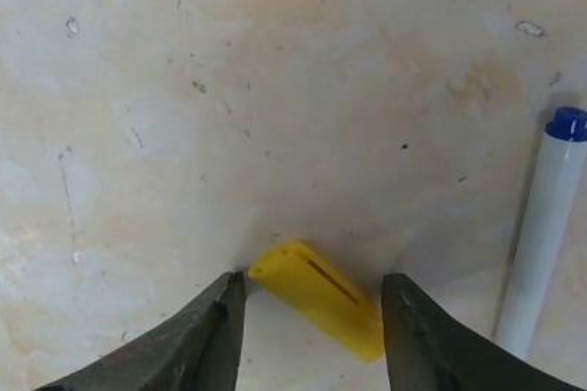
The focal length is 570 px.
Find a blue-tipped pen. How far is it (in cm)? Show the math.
Pixel: (541, 237)
Edge pixels: (519, 225), (561, 236)
Size in pixels = √((561 - 519)² + (236 - 225)²) = 43 px
True size ≈ 1.0 cm
Distance from the camera = focal length · true size / size in pixels = 570 · 1.0 / 43 = 13.3 cm
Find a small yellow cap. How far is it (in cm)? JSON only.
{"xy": [318, 297], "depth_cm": 14.6}
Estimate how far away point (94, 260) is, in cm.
14.7
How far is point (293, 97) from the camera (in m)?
0.12
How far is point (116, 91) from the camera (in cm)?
12.4
